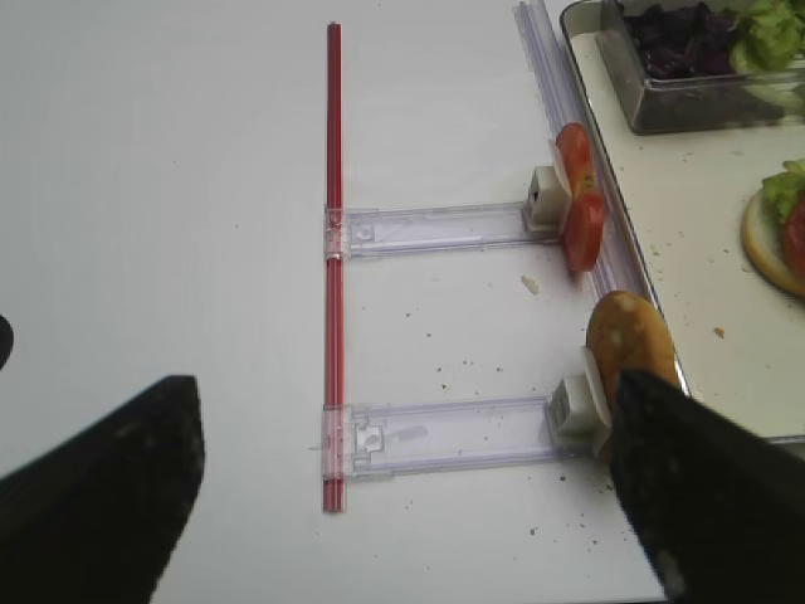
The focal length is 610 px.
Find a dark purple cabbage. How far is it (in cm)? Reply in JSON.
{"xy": [683, 43], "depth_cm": 47.3}
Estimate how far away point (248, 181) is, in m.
0.438
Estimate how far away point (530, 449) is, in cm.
32.7
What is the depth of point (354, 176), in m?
0.438
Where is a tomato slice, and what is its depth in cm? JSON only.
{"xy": [582, 233], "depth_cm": 35.0}
